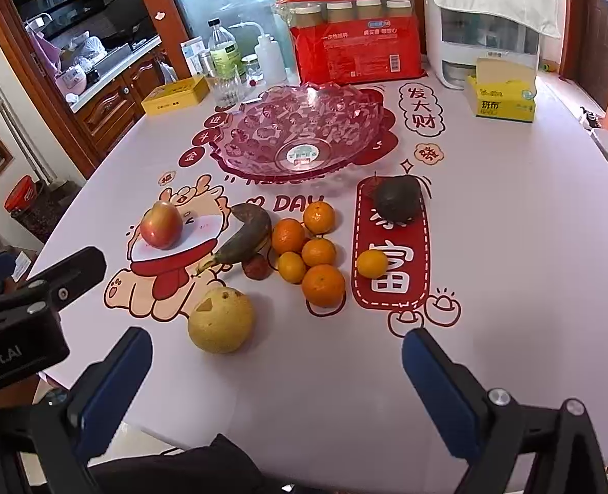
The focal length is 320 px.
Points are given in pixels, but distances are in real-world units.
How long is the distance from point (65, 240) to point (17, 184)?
113.7 centimetres

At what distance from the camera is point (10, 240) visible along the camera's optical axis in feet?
3.685

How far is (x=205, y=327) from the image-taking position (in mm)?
288

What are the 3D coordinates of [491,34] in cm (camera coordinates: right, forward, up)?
(39.8, 44.7, 42.8)

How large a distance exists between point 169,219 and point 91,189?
0.371 m

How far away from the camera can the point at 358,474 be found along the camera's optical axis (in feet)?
0.762

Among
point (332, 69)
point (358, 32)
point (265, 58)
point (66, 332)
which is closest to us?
point (66, 332)

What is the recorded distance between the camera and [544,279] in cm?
30.5

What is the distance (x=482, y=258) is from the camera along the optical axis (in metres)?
0.342

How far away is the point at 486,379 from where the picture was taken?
0.854ft

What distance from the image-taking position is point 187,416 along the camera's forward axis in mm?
288

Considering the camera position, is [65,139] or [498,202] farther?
[65,139]

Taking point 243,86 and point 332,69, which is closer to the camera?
point 332,69

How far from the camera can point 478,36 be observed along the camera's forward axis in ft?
1.510

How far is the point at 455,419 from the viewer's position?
0.076 m

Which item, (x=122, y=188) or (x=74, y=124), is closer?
(x=122, y=188)

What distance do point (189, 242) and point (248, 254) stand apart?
0.141 m

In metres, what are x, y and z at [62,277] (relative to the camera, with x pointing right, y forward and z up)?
(-0.102, 0.105, -0.014)

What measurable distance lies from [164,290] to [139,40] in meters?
2.165

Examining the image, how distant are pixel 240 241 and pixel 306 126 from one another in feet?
0.995

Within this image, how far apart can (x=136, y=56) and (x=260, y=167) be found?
68.85 inches

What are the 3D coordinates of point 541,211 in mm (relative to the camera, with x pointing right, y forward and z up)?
(350, 362, 49)

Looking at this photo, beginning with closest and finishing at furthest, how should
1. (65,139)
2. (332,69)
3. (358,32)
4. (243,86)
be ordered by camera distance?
(358,32), (332,69), (243,86), (65,139)
